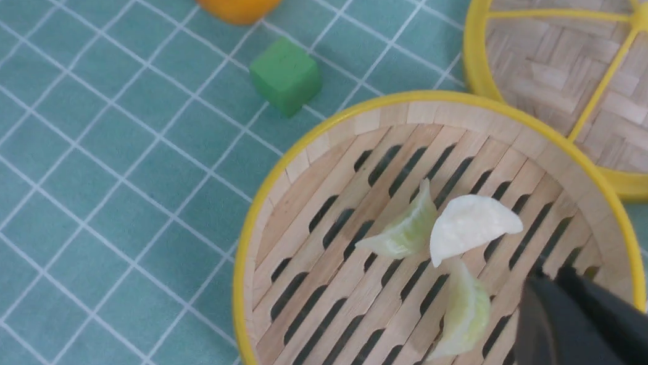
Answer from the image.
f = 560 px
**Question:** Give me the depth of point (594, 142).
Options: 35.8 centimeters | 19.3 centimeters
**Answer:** 35.8 centimeters

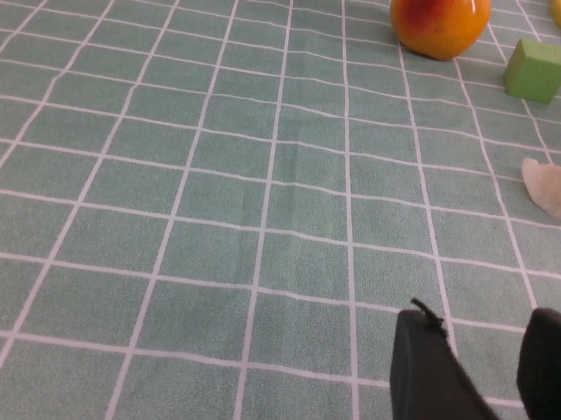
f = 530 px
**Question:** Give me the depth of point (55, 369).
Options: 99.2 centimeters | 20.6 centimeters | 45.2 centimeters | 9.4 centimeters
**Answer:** 20.6 centimeters

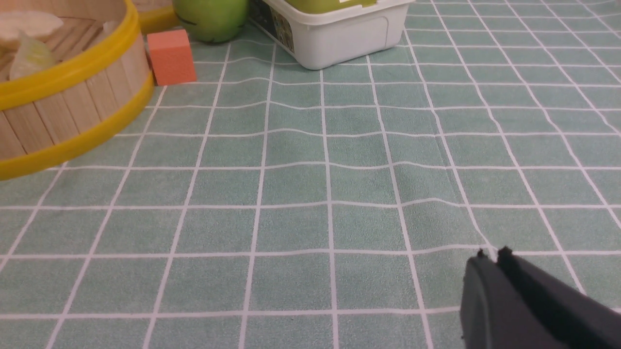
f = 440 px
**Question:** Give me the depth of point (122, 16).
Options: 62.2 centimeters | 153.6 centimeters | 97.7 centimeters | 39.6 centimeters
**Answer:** 39.6 centimeters

